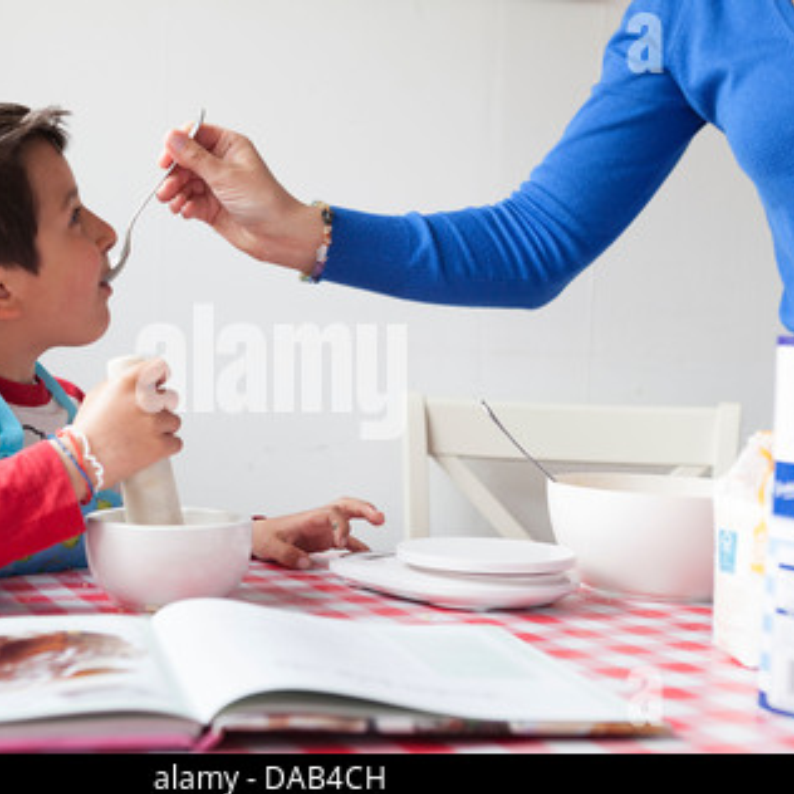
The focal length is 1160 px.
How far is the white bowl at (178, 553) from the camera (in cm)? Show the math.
Edges: (86, 556), (251, 556)
Physical span ≈ 11.6 cm
Span in pixels = 251 - 86 = 165 px
Depth = focal length × physical span / span in pixels = 1160 × 11.6 / 165 = 81.6 cm
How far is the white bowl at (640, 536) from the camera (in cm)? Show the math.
Edges: (552, 532), (714, 532)
Physical span ≈ 12.8 cm
Span in pixels = 714 - 552 = 162 px
Depth = focal length × physical span / span in pixels = 1160 × 12.8 / 162 = 91.7 cm
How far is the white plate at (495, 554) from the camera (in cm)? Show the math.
Edges: (395, 553), (575, 559)
Physical span ≈ 14.2 cm
Span in pixels = √((575 - 395)² + (559 - 553)²) = 180 px
Depth = focal length × physical span / span in pixels = 1160 × 14.2 / 180 = 91.5 cm
